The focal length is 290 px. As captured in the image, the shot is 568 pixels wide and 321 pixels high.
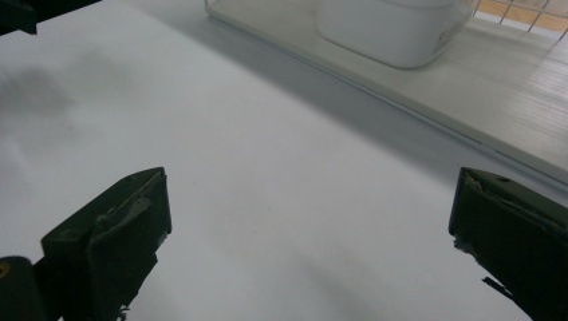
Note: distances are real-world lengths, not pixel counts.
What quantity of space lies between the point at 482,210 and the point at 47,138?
307 mm

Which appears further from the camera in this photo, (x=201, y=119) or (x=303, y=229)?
(x=201, y=119)

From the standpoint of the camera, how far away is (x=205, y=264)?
173 millimetres

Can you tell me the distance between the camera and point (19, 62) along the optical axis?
322 millimetres

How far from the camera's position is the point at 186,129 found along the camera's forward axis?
243 mm

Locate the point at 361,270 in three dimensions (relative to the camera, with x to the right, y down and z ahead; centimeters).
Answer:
(4.4, 6.3, 16.4)

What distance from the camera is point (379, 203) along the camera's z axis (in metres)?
0.19

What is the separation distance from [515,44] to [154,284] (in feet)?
1.13

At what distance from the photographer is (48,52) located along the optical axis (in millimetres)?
332

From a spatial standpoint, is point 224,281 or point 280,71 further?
point 280,71

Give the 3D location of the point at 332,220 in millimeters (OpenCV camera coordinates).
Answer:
(31, 38, 185)

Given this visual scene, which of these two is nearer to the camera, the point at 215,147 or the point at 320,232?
the point at 320,232

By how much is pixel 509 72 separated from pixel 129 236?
0.29m

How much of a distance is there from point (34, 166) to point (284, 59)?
235 mm

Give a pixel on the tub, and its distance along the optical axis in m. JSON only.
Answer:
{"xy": [394, 31], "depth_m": 0.223}

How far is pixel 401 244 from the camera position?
0.17 m

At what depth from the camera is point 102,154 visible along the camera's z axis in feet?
0.76

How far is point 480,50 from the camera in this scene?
10.12 inches
